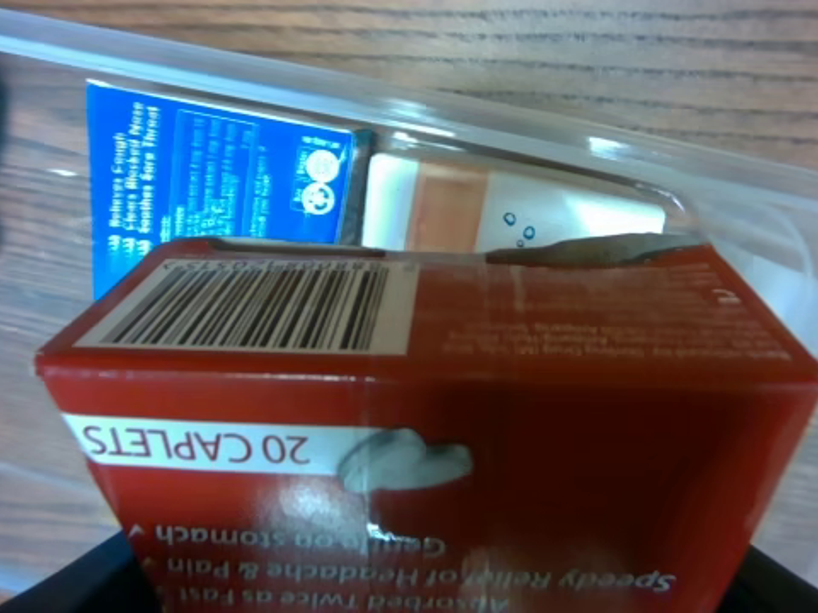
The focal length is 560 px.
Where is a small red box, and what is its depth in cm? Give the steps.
Pixel: (394, 433)
Endpoints: (68, 424), (802, 430)
Size in the image = sqrt((802 - 68)^2 + (430 - 424)^2) = 734 px
Actual size: about 7.1 cm
Depth = focal length * actual size / size in the image = 560 * 7.1 / 734 = 5.4 cm
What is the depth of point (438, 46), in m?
0.179
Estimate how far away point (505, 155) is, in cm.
18.5
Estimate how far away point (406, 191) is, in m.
0.151
